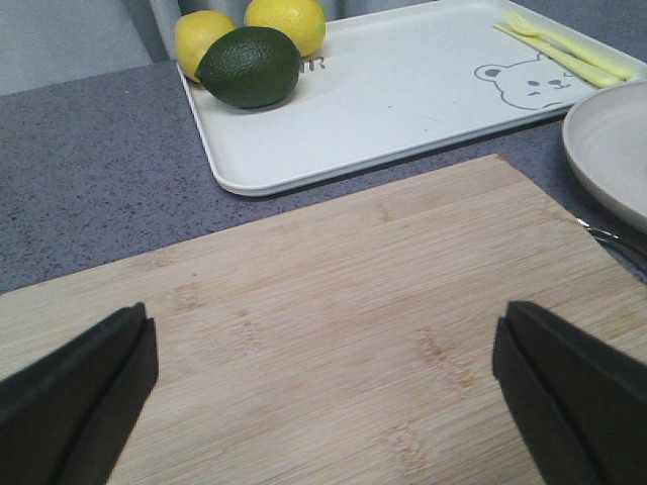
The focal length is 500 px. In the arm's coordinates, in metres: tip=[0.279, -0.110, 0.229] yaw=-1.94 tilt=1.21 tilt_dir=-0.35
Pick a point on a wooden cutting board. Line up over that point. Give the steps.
Wooden cutting board: pixel (353, 303)
Going straight down, the gripper lands: below the image
Gap right in the image ≈ 0.015 m
Gap up in the image ≈ 0.096 m
Image right, in the arm's axes = (cos(yaw), sin(yaw)) = (cos(-1.94), sin(-1.94)) = (-0.361, -0.933)
Image up, in the arm's axes = (-sin(yaw), cos(yaw)) = (0.933, -0.361)
Move = gap right * image right + gap up * image up = 0.015 * (-0.361, -0.933) + 0.096 * (0.933, -0.361) = (0.084, -0.049) m
Target = tip + move = (0.279, -0.110) + (0.084, -0.049) = (0.363, -0.159) m
Distance to move = sqrt(0.084^2 + (-0.049)^2) = 0.097 m
Lined up to begin with (within 0.02 m)? 0.097 >= 0.02, so no
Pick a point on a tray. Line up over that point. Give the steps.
Tray: pixel (405, 100)
Going straight down, the gripper lands: below the image
Gap right in the image ≈ 0.070 m
Gap up in the image ≈ 0.326 m
Image right, in the arm's axes = (cos(yaw), sin(yaw)) = (cos(-1.94), sin(-1.94)) = (-0.361, -0.933)
Image up, in the arm's axes = (-sin(yaw), cos(yaw)) = (0.933, -0.361)
Move = gap right * image right + gap up * image up = 0.070 * (-0.361, -0.933) + 0.326 * (0.933, -0.361) = (0.279, -0.183) m
Target = tip + move = (0.279, -0.110) + (0.279, -0.183) = (0.558, -0.293) m
Distance to move = sqrt(0.279^2 + (-0.183)^2) = 0.334 m
Lined up to begin with (within 0.02 m)? 0.334 >= 0.02, so no
